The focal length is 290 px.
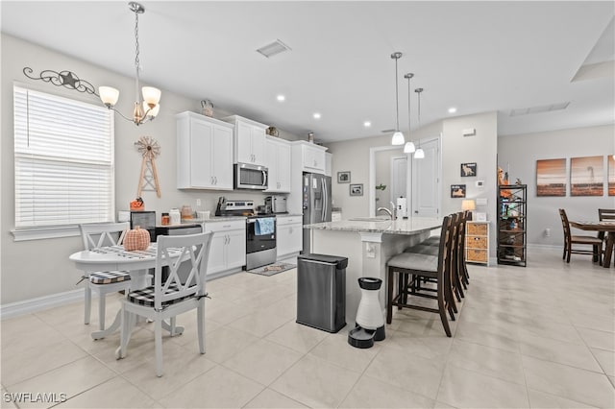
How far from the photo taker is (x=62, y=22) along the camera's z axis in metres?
2.61

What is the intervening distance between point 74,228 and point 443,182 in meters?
5.78

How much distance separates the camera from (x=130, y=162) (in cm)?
371

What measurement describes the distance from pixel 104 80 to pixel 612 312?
6.12 meters

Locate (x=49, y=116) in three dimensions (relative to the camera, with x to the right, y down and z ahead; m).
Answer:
(-2.74, -0.93, 3.06)

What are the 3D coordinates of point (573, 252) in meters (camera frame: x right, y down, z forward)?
(4.87, 0.87, 5.30)

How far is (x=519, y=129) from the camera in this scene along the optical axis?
6.44 m

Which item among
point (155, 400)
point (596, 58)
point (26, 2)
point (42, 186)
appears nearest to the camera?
point (155, 400)

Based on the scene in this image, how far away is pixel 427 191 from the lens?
6.03 meters

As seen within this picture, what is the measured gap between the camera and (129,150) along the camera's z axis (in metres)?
3.71

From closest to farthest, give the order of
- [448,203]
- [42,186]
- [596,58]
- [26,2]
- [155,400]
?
[155,400], [26,2], [42,186], [596,58], [448,203]

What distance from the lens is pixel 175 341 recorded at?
231 cm

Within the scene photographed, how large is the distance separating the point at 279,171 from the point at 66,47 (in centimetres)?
358

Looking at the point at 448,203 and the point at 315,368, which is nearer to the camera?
the point at 315,368

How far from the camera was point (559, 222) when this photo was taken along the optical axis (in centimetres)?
655

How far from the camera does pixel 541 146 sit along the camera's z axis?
22.1ft

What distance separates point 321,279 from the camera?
2508 mm

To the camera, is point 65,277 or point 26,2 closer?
point 26,2

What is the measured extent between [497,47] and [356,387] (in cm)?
345

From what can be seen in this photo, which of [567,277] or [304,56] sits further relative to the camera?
[567,277]

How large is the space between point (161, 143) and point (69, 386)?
3098 millimetres

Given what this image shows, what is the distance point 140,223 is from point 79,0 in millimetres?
2182

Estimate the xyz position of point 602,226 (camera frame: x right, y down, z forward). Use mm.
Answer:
(4785, 351, 4691)
